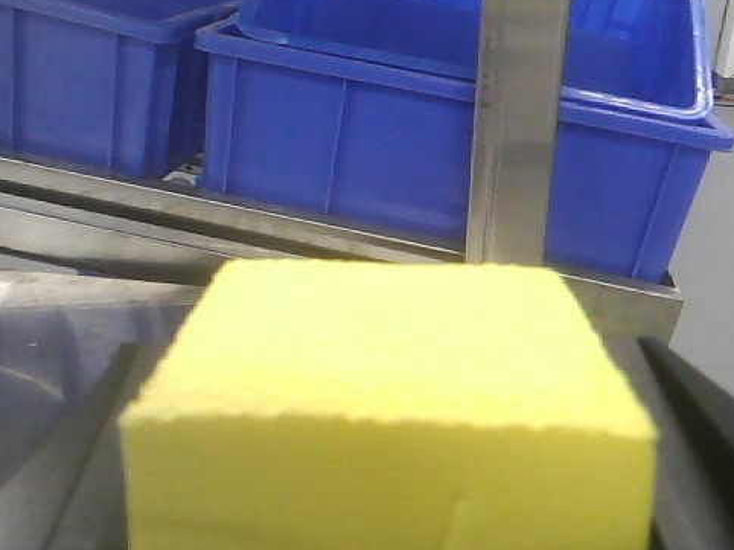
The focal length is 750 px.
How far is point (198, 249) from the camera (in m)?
0.651
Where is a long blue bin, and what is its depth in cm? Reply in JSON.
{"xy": [315, 131], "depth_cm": 67.3}
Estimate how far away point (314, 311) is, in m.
0.090
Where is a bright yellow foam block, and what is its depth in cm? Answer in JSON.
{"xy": [343, 418], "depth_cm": 7.0}
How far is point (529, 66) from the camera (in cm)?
55.3
